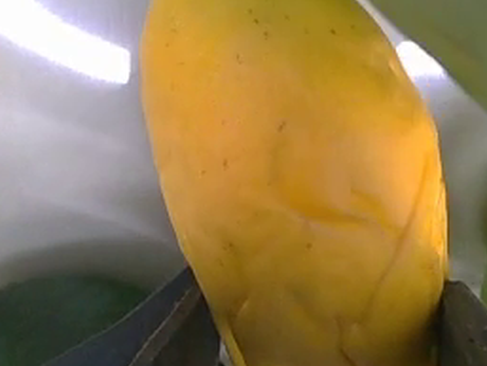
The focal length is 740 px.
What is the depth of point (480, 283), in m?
0.208
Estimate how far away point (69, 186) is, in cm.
16.7
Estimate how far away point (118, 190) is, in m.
0.170
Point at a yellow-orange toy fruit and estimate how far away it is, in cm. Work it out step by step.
Pixel: (294, 215)
Edge pixels: (192, 267), (444, 183)
Span in the image = √((444 - 192)² + (267 - 183)²) = 266 px
Physical span ≈ 4.3 cm
Depth = focal length · physical span / span in the image = 740 · 4.3 / 266 = 12.0 cm
